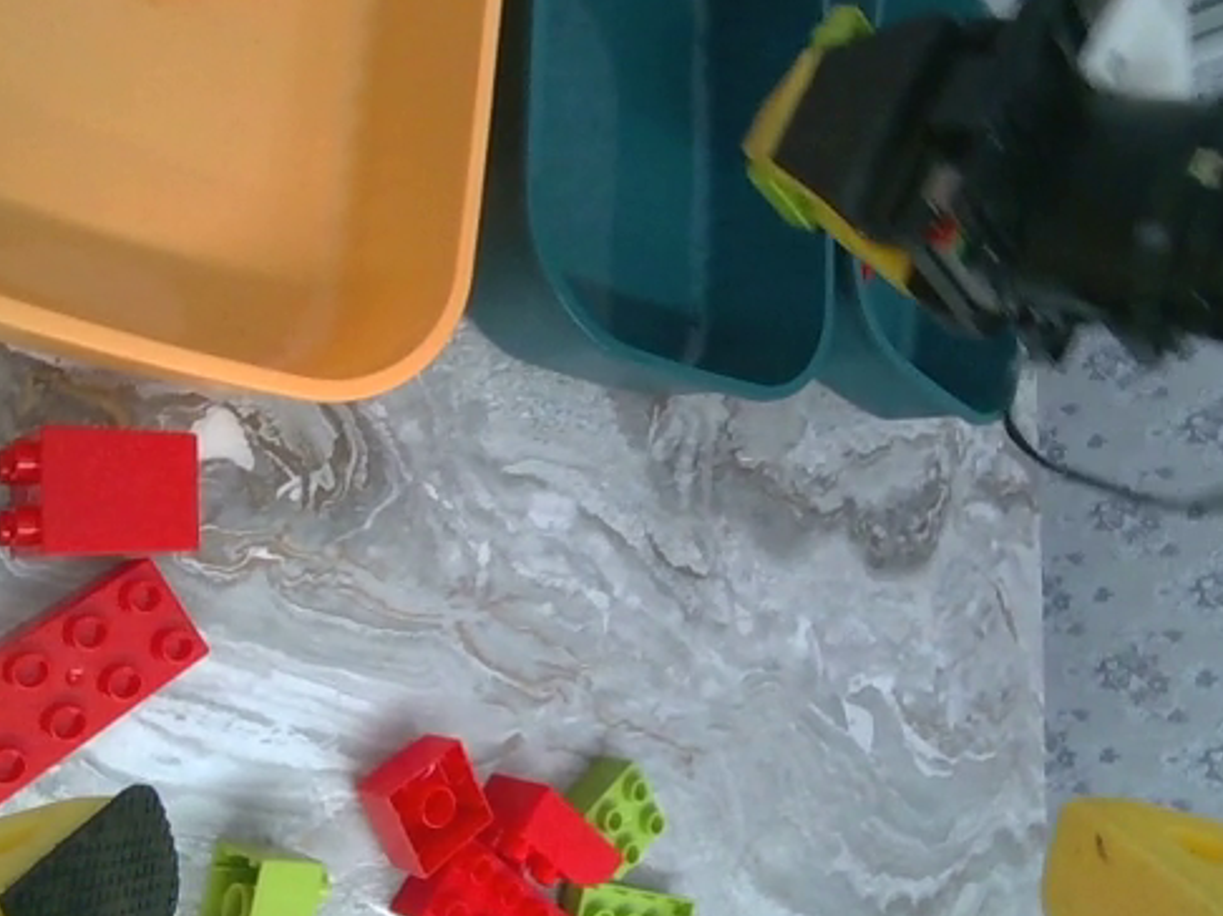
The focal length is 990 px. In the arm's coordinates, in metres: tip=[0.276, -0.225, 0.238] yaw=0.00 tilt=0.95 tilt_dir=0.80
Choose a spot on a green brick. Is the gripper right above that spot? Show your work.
Green brick: pixel (781, 195)
Spot straight below the gripper: (16, 731)
Gap right in the image ≈ 0.176 m
Gap up in the image ≈ 0.161 m
Image right, in the arm's axes = (cos(yaw), sin(yaw)) = (cos(0.00), sin(0.00)) = (1.000, 0.000)
Image up, in the arm's axes = (-sin(yaw), cos(yaw)) = (0.000, 1.000)
Move = gap right × image right + gap up × image up = 0.176 × (1.000, 0.000) + 0.161 × (0.000, 1.000) = (0.176, 0.161) m
New position = tip + move = (0.276, -0.225) + (0.176, 0.161) = (0.452, -0.064) m
Distance to move = √(0.176² + 0.161²) = 0.239 m
Lined up (within 0.02 m)? 0.239 ≥ 0.02, so no
